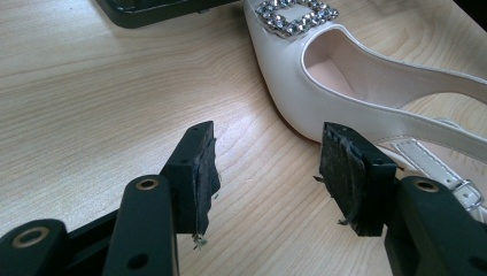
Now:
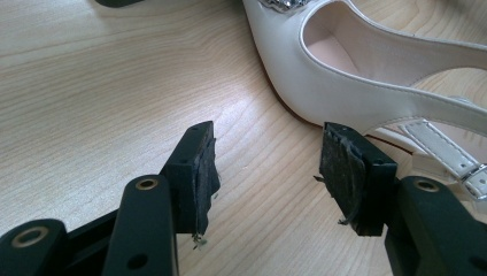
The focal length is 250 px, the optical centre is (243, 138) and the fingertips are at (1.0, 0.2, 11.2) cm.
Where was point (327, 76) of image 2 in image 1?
[325, 96]
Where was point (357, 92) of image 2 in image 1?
[353, 112]
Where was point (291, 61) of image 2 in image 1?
[292, 81]
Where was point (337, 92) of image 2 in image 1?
[334, 112]
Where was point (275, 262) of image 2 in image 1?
[276, 271]
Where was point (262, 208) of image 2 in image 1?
[264, 219]
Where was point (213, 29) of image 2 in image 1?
[219, 50]
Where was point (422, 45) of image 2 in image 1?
[410, 71]
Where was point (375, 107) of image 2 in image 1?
[369, 126]
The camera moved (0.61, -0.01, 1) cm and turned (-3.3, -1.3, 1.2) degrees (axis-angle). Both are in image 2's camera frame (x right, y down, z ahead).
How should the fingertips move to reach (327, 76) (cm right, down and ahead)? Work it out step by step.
Same point in image 1: (325, 96)
Lens distortion: small
Without the rotation = (325, 96) rotated by (3.3, 1.3, -1.2) degrees = (331, 79)
Parallax in x = 331 - 327 = 4 px, too small to triangulate
Depth ≈ 13.7 cm
Right of the camera = (x - centre x) × depth / focal length = (327 - 243) × 13.7 / 250 = 4.6 cm
Down from the camera = (y - centre y) × depth / focal length = (76 - 138) × 13.7 / 250 = -3.4 cm
From the fingertips = (right, down, depth) - fingertips = (4.6, -3.4, 13.7) - (1.0, 0.2, 11.2) = (3.6, -3.6, 2.5) cm
Is that point where the fingertips would close? no
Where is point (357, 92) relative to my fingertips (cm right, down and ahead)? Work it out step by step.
Same point in image 1: (353, 112)
Lens distortion: small
Without the rotation = (353, 112) rotated by (3.3, 1.3, -1.2) degrees = (360, 95)
Parallax in x = 360 - 357 = 3 px, too small to triangulate
Depth ≈ 12.9 cm
Right of the camera = (x - centre x) × depth / focal length = (357 - 243) × 12.9 / 250 = 5.9 cm
Down from the camera = (y - centre y) × depth / focal length = (92 - 138) × 12.9 / 250 = -2.4 cm
From the fingertips = (right, down, depth) - fingertips = (5.9, -2.4, 12.9) - (1.0, 0.2, 11.2) = (4.9, -2.6, 1.7) cm
Is that point where the fingertips would close? no
